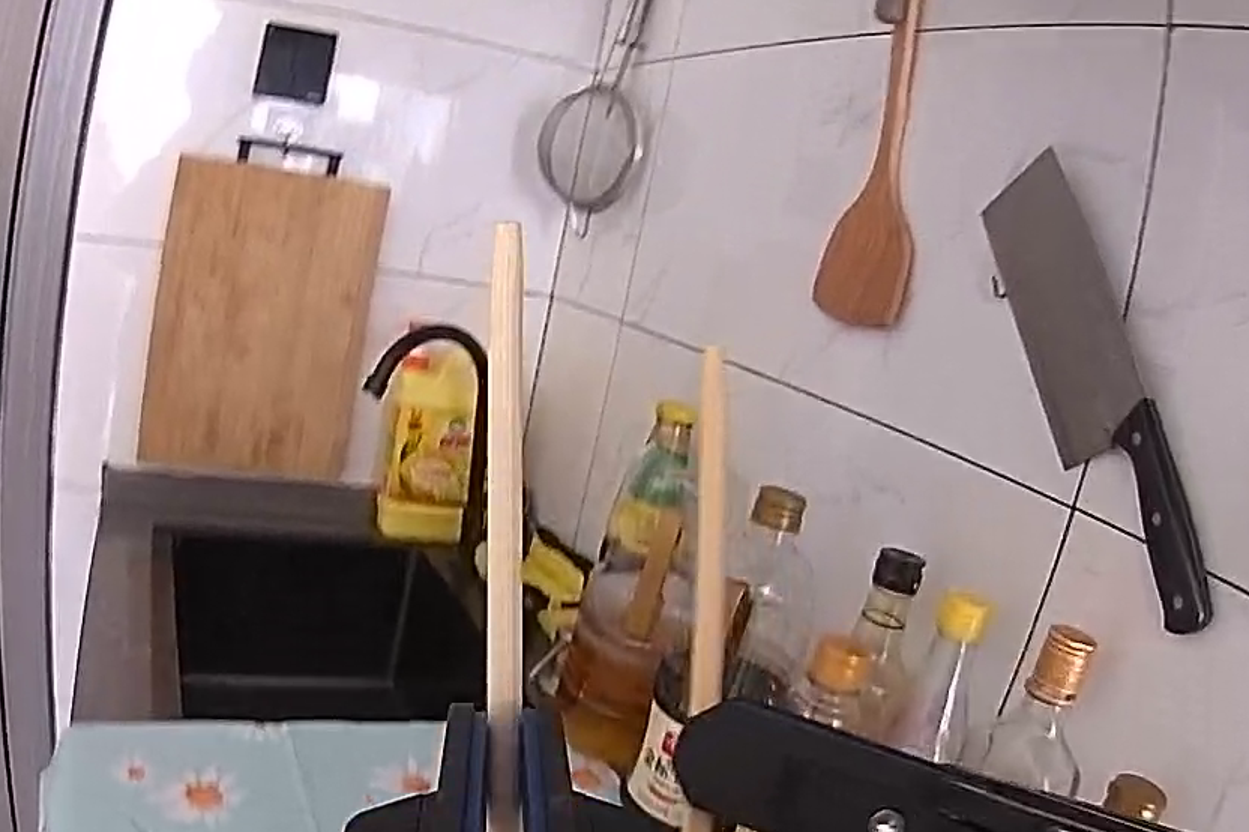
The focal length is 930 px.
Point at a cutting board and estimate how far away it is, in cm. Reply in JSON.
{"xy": [267, 251], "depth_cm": 101.8}
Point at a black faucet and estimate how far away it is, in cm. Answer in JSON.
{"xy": [427, 332], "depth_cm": 94.6}
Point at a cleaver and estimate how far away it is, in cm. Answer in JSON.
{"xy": [1069, 319], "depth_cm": 46.6}
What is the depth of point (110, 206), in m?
0.96
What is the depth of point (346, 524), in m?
1.12
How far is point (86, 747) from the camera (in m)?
0.60
